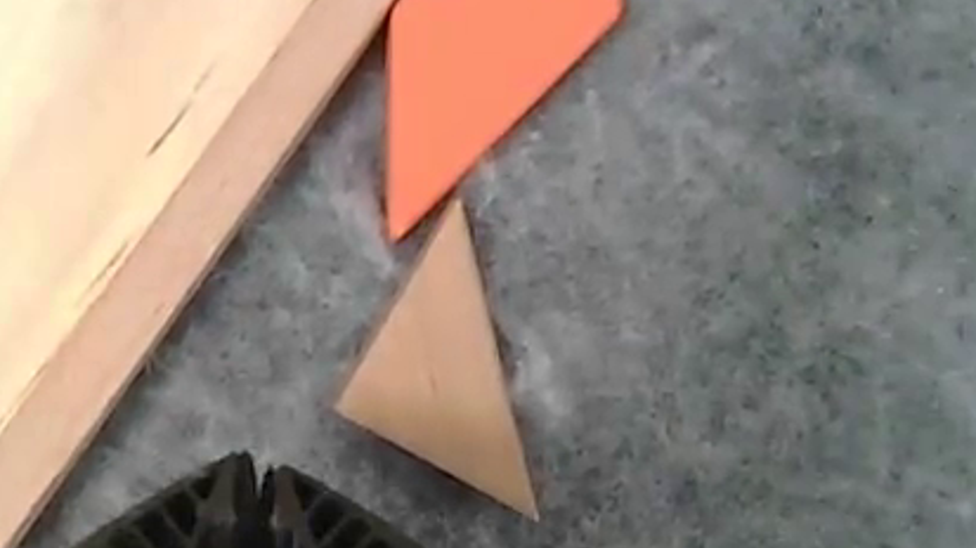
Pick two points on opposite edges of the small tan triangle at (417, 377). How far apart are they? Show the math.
True size ≈ 2.4 cm
Edge pixels: (338, 397), (499, 357)
Apparent size = sqrt((499 - 338)^2 + (397 - 357)^2) = 166 px
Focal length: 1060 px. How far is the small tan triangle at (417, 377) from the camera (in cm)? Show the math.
Depth = focal length * true size / apparent size = 1060 * 2.4 / 166 = 15.3 cm
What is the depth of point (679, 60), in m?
0.168
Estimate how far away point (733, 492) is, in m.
0.165
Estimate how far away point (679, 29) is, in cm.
16.8
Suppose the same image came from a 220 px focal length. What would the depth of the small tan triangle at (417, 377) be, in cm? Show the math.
Depth = focal length * true size / apparent size = 220 * 2.4 / 166 = 3.2 cm
